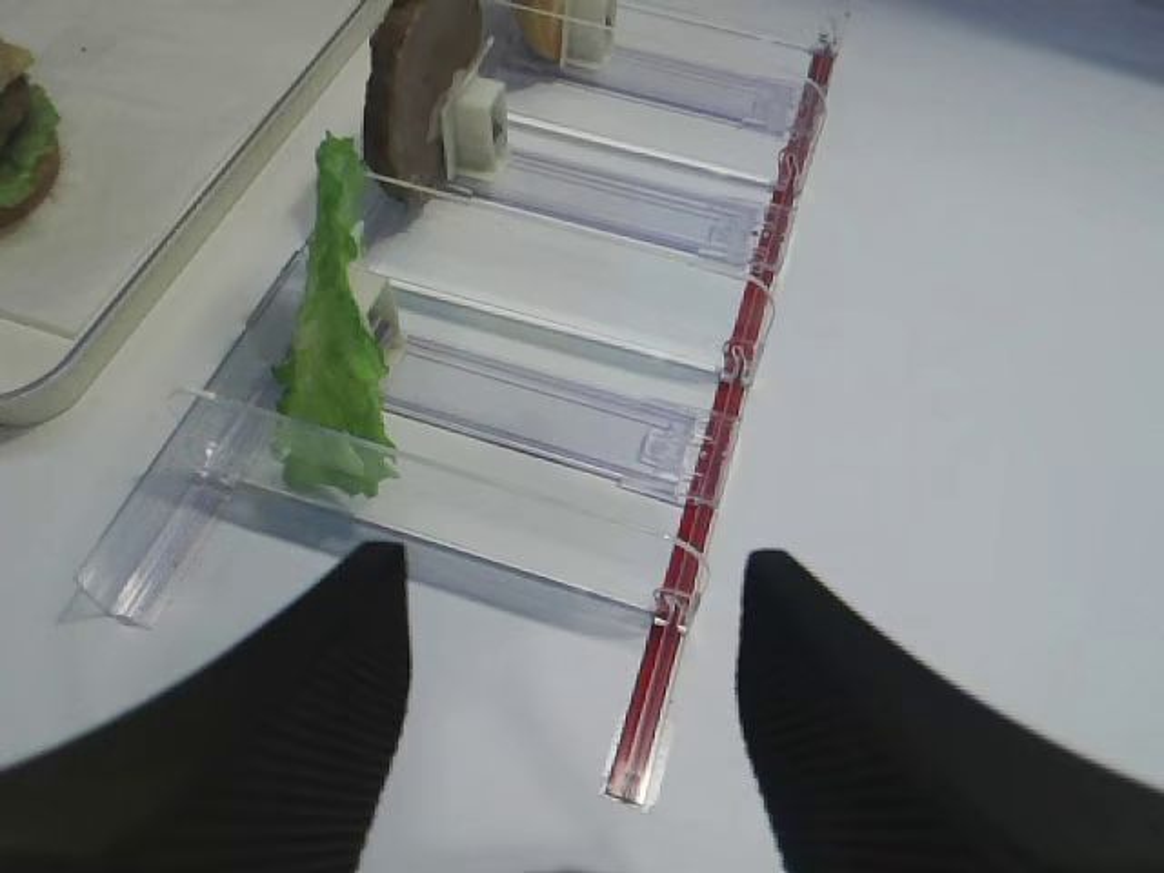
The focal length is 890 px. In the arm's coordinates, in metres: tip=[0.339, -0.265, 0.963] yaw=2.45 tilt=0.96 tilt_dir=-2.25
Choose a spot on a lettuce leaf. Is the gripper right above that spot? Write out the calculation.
Lettuce leaf: pixel (333, 368)
Going straight down, the gripper lands at: (589, 804)
Gap right in the image ≈ -0.075 m
Gap up in the image ≈ 0.109 m
Image right, in the arm's axes = (cos(yaw), sin(yaw)) = (cos(2.45), sin(2.45)) = (-0.770, 0.638)
Image up, in the arm's axes = (-sin(yaw), cos(yaw)) = (-0.638, -0.770)
Move = gap right × image right + gap up × image up = -0.075 × (-0.770, 0.638) + 0.109 × (-0.638, -0.770) = (-0.012, -0.132) m
Target = tip + move = (0.339, -0.265) + (-0.012, -0.132) = (0.327, -0.397) m
Distance to move = √((-0.012)² + (-0.132)²) = 0.133 m
Lined up (within 0.02 m)? 0.133 ≥ 0.02, so no
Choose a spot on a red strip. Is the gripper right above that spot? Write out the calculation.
Red strip: pixel (664, 641)
Going straight down, the gripper lands at: (589, 804)
Gap right in the image ≈ 0.024 m
Gap up in the image ≈ 0.049 m
Image right, in the arm's axes = (cos(yaw), sin(yaw)) = (cos(2.45), sin(2.45)) = (-0.770, 0.638)
Image up, in the arm's axes = (-sin(yaw), cos(yaw)) = (-0.638, -0.770)
Move = gap right × image right + gap up × image up = 0.024 × (-0.770, 0.638) + 0.049 × (-0.638, -0.770) = (-0.050, -0.022) m
Target = tip + move = (0.339, -0.265) + (-0.050, -0.022) = (0.289, -0.287) m
Distance to move = √((-0.050)² + (-0.022)²) = 0.055 m
Lined up (within 0.02 m)? 0.055 ≥ 0.02, so no
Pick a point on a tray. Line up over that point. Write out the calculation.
Tray: pixel (564, 404)
Going straight down, the gripper lands at: (589, 804)
Gap right in the image ≈ -0.009 m
Gap up in the image ≈ 0.141 m
Image right, in the arm's axes = (cos(yaw), sin(yaw)) = (cos(2.45), sin(2.45)) = (-0.770, 0.638)
Image up, in the arm's axes = (-sin(yaw), cos(yaw)) = (-0.638, -0.770)
Move = gap right × image right + gap up × image up = -0.009 × (-0.770, 0.638) + 0.141 × (-0.638, -0.770) = (-0.083, -0.114) m
Target = tip + move = (0.339, -0.265) + (-0.083, -0.114) = (0.256, -0.379) m
Distance to move = √((-0.083)² + (-0.114)²) = 0.141 m
Already lined up (within 0.02 m)? 0.141 ≥ 0.02, so no
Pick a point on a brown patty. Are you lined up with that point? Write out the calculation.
Brown patty: pixel (50, 164)
Going straight down, the gripper lands at: (589, 804)
Gap right in the image ≈ -0.227 m
Gap up in the image ≈ 0.249 m
Image right, in the arm's axes = (cos(yaw), sin(yaw)) = (cos(2.45), sin(2.45)) = (-0.770, 0.638)
Image up, in the arm's axes = (-sin(yaw), cos(yaw)) = (-0.638, -0.770)
Move = gap right × image right + gap up × image up = -0.227 × (-0.770, 0.638) + 0.249 × (-0.638, -0.770) = (0.016, -0.337) m
Target = tip + move = (0.339, -0.265) + (0.016, -0.337) = (0.355, -0.602) m
Distance to move = √(0.016² + (-0.337)²) = 0.337 m
Lined up (within 0.02 m)? 0.337 ≥ 0.02, so no
